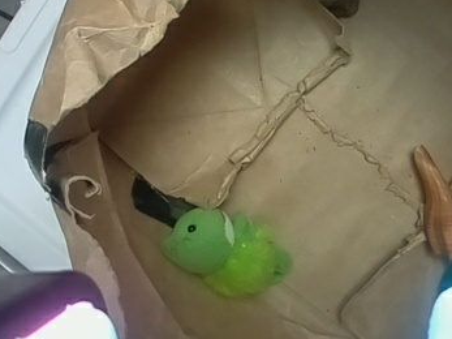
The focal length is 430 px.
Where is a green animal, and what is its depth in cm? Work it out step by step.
Pixel: (236, 254)
Endpoints: (206, 283), (250, 221)
Span in the image = √((250 − 206)² + (283 − 221)²) = 76 px
Actual span ≈ 4.2 cm
Depth = focal length × actual span ÷ span in the image = 430 × 4.2 ÷ 76 = 23.8 cm
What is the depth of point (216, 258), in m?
0.226
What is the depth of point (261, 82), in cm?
25.6
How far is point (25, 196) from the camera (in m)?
0.273
